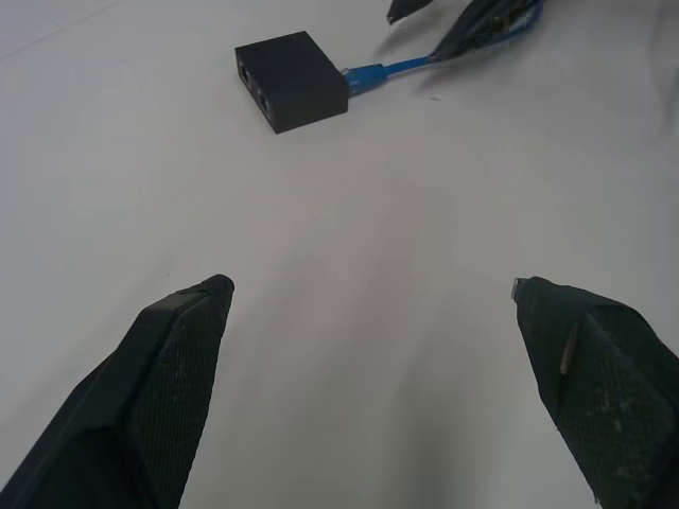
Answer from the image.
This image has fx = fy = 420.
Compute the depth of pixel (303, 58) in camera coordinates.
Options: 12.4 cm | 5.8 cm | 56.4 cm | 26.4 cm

26.4 cm

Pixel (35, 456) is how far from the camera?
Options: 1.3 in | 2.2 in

2.2 in

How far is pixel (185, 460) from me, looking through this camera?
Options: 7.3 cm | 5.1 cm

7.3 cm

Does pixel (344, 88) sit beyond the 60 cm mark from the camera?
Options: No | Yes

No

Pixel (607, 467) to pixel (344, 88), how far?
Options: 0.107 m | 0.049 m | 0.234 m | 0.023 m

0.234 m

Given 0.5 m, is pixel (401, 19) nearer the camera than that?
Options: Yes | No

Yes

